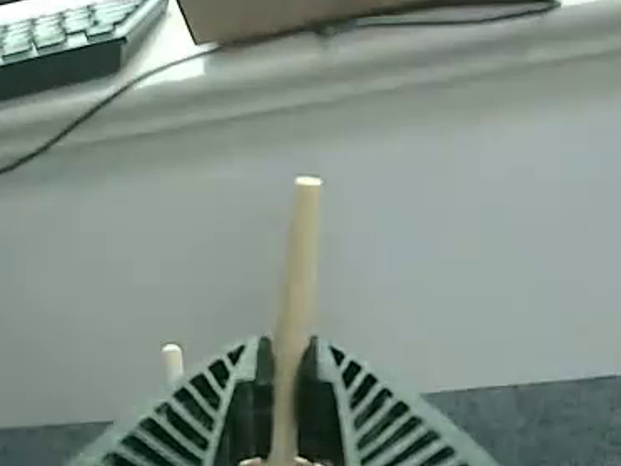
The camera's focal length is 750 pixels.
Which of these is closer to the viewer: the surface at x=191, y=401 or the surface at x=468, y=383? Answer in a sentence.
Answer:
Pretty sure it's the surface at x=191, y=401.
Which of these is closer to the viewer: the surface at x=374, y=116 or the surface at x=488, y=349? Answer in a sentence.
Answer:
Pretty sure it's the surface at x=374, y=116.
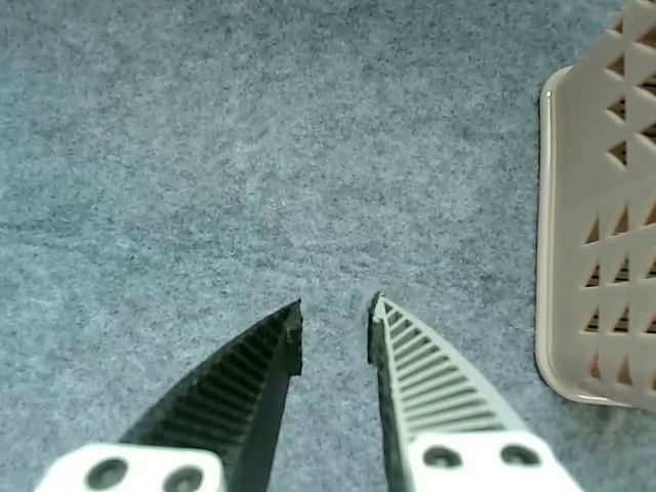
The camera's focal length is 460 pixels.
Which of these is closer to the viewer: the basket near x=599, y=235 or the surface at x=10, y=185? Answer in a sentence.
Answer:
Pretty sure it's the basket near x=599, y=235.
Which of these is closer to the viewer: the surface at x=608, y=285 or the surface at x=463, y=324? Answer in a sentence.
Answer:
Pretty sure it's the surface at x=608, y=285.
